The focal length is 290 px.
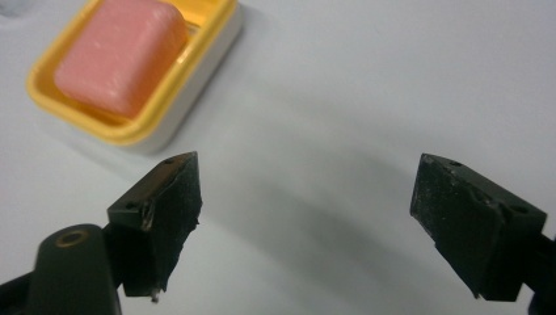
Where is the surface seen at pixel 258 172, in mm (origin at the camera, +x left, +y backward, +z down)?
(12, -180, 10)

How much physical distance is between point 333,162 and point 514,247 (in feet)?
0.381

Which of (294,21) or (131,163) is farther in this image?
(294,21)

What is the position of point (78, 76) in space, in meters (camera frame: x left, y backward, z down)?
(0.116, -0.164, -0.047)

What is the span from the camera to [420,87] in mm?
189

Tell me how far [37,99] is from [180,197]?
0.150 meters

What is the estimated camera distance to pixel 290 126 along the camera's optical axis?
188 mm

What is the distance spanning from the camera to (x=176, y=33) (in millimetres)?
178

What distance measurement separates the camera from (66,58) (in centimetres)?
17.0

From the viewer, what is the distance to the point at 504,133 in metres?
0.174

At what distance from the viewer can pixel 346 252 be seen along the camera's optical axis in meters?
0.160

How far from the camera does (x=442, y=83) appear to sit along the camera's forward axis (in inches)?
7.42

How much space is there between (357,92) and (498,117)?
8.9 centimetres

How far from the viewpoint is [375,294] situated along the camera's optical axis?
152mm

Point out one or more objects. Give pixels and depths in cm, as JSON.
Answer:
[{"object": "soap", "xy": [121, 53], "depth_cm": 16.7}]

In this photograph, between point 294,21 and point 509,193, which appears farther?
point 294,21

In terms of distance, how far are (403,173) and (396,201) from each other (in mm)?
18

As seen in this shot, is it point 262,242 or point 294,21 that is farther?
point 294,21
